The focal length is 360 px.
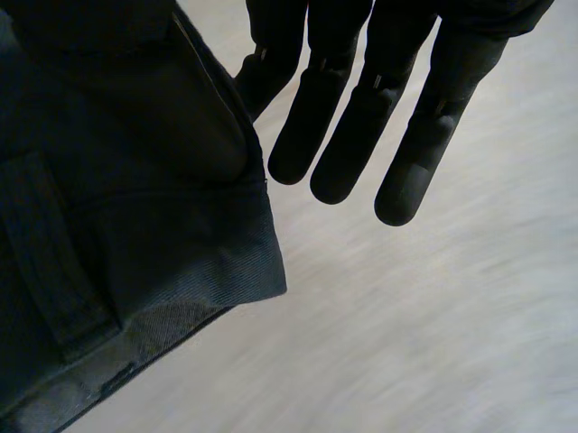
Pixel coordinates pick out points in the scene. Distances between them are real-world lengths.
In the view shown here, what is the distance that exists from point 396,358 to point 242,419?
0.244 meters

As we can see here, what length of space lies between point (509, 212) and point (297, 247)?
34.7 centimetres

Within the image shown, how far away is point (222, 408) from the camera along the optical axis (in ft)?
1.677

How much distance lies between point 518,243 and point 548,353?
0.577ft

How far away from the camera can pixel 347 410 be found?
0.524m

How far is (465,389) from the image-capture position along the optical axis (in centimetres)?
53.6

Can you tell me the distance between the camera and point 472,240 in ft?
1.812

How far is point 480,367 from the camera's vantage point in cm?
54.0

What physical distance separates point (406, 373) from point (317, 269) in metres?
0.208

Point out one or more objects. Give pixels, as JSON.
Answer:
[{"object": "dark garment", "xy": [116, 179]}]

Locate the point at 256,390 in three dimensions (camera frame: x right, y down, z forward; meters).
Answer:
(-0.043, 0.257, 0.515)

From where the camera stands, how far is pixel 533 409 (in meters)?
0.539

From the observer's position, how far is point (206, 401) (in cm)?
50.9

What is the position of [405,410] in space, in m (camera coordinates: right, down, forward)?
(0.179, 0.296, 0.529)

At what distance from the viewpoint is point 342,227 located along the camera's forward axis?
52.7 centimetres
